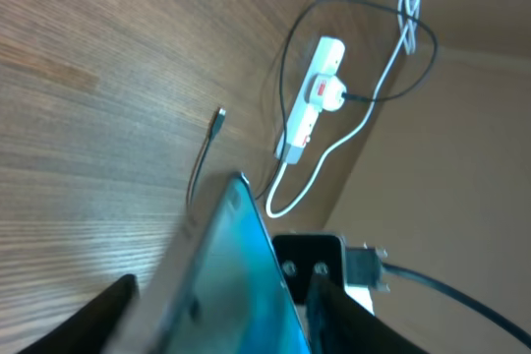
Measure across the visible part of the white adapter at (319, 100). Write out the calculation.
Physical span ≈ 20.3 cm
Endpoints: (294, 163), (342, 43)
Apparent span = √((342 − 294)² + (163 − 43)²) = 129 px
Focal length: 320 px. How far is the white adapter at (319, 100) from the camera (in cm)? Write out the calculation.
Distance from the camera = focal length × physical span ÷ apparent span = 320 × 20.3 ÷ 129 = 50.4 cm
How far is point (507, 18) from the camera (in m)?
0.59
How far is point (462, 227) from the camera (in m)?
0.70
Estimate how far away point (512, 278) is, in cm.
64.8
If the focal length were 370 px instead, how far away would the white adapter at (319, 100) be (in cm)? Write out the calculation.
Distance from the camera = focal length × physical span ÷ apparent span = 370 × 20.3 ÷ 129 = 58.2 cm
